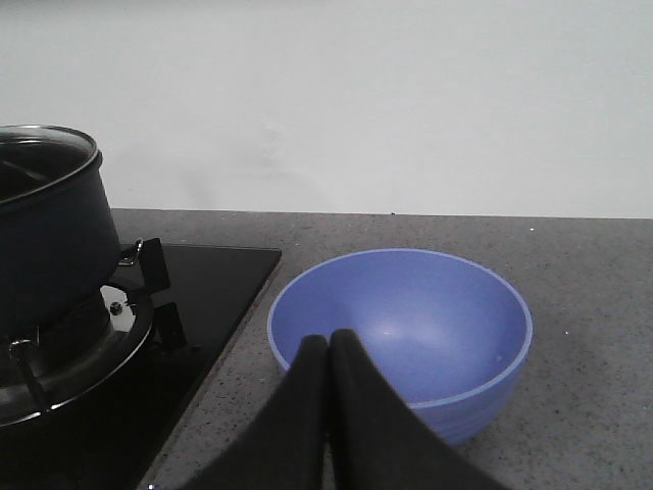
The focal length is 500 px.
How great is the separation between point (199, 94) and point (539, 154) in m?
0.37

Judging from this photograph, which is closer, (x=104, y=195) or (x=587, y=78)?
(x=104, y=195)

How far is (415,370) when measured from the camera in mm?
337

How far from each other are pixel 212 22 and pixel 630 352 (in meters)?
0.48

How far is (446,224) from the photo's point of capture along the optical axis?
54.6 centimetres

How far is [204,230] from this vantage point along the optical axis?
58.3cm

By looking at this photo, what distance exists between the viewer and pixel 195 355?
1.231 feet

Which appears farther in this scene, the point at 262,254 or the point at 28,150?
the point at 262,254

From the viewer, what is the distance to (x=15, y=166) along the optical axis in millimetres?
404

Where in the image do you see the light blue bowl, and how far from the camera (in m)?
(403, 332), 0.361 m

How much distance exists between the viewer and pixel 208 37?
536 mm

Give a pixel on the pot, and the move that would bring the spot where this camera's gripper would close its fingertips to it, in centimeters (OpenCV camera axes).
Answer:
(46, 245), offset (-17.7, -2.5, 19.5)

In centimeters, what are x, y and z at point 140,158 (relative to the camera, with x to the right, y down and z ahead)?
(-23.6, -9.4, 62.1)

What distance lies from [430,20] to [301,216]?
25.1 centimetres

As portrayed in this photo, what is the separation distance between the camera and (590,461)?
0.900ft

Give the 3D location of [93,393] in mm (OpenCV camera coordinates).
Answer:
(-164, 110, 347)

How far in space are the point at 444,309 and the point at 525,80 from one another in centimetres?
27.2

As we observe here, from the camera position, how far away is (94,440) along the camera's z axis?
31.2 centimetres

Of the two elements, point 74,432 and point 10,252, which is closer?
point 10,252
